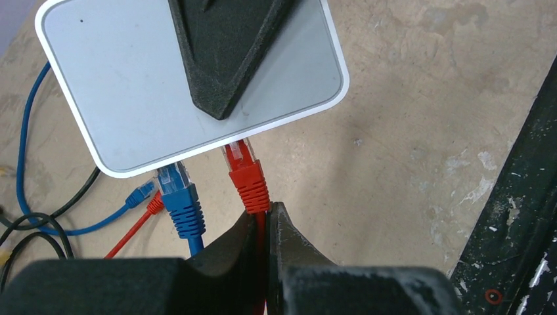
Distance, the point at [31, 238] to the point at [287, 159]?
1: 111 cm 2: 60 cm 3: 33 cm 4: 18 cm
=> 3: 33 cm
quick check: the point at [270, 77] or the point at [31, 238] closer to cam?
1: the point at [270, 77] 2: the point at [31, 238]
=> 1: the point at [270, 77]
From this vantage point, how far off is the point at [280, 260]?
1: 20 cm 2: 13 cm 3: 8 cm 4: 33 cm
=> 3: 8 cm
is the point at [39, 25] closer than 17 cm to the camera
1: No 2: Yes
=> 2: Yes
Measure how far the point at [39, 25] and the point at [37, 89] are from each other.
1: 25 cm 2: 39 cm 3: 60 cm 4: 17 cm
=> 2: 39 cm
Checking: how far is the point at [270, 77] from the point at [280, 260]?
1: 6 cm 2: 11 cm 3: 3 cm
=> 1: 6 cm
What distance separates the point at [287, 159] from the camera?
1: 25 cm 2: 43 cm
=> 1: 25 cm
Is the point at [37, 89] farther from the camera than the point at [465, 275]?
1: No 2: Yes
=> 2: Yes
